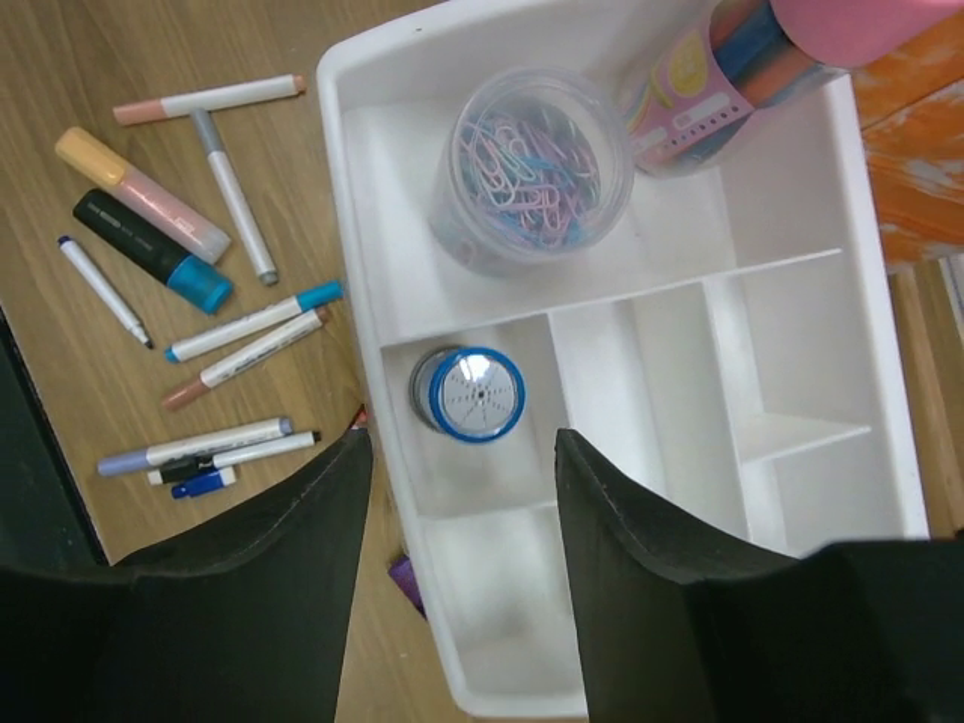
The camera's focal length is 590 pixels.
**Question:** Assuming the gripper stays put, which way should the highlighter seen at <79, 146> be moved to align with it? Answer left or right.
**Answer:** right

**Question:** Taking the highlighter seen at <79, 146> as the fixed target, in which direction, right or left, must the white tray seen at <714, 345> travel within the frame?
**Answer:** left

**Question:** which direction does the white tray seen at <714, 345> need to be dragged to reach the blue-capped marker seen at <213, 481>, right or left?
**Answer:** left

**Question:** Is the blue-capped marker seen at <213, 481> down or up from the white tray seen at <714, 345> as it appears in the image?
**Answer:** down

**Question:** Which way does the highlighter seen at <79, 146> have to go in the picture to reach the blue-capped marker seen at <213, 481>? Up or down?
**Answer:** down

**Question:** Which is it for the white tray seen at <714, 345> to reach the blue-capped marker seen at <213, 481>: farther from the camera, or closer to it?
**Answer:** farther

